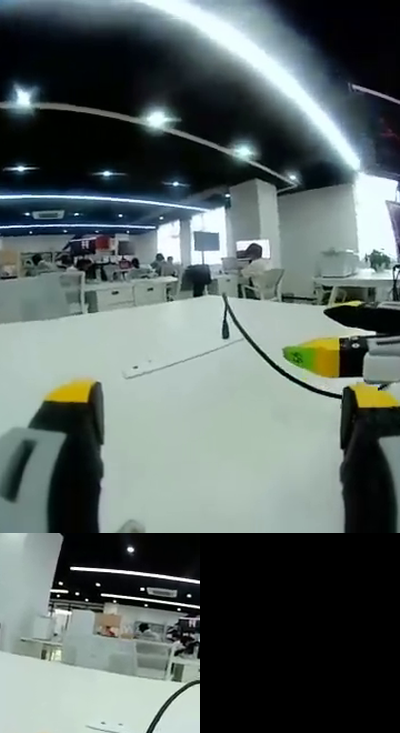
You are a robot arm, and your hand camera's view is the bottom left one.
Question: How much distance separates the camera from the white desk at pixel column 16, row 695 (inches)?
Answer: 20.4 inches

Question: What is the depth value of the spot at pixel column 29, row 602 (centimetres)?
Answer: 316.7 centimetres

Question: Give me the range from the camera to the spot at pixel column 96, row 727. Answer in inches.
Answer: 15.5 inches

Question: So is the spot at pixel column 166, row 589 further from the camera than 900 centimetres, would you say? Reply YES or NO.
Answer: NO

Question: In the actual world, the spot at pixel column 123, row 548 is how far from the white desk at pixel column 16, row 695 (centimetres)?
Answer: 463.0 centimetres

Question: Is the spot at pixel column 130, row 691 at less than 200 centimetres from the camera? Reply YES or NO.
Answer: YES

